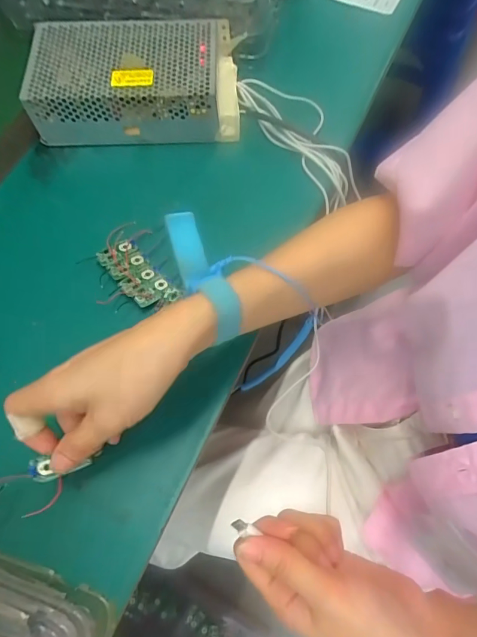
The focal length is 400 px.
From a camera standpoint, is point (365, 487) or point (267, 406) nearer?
point (365, 487)

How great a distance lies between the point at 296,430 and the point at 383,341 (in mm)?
162

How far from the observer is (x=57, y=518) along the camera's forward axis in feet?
0.935

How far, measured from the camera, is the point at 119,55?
0.447 metres

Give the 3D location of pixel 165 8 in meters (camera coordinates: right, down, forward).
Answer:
(-0.073, -0.316, 0.463)

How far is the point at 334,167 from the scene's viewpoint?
1.369ft

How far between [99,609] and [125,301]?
23.3 centimetres

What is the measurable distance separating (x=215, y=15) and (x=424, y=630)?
1.880ft

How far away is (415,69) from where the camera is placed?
130.5cm

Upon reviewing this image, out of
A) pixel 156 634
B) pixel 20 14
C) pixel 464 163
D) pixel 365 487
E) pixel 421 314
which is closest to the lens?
pixel 464 163

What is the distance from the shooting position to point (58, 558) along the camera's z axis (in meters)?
0.274

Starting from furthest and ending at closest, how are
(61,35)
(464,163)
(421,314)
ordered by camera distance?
(61,35) → (421,314) → (464,163)

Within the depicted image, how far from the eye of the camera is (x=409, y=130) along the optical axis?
1.472m

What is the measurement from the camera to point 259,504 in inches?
16.47

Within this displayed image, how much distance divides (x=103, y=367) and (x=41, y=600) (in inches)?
5.88

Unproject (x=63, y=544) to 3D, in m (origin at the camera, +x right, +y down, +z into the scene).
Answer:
(-0.125, 0.164, 0.278)

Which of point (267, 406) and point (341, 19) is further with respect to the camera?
point (341, 19)

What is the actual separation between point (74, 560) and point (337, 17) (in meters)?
0.657

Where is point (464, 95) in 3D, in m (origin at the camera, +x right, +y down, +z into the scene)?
(0.146, -0.140, 0.267)

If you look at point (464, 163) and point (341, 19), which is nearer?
point (464, 163)

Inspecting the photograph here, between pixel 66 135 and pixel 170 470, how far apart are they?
0.349 meters

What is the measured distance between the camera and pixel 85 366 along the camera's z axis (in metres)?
0.239

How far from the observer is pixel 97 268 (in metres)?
0.373
